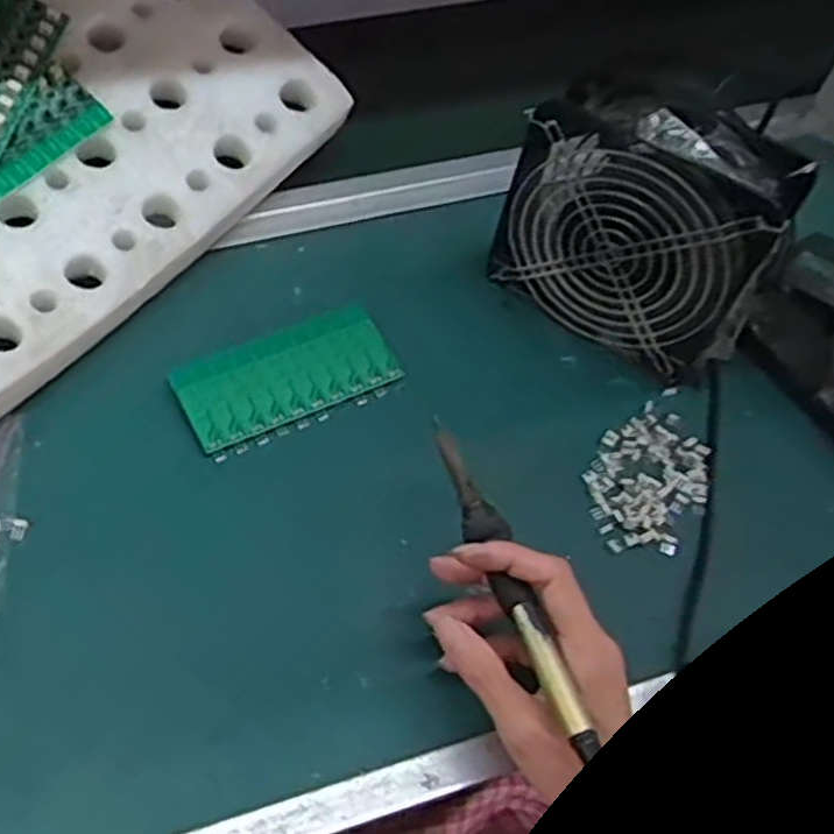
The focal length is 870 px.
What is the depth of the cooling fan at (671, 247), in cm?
53.7
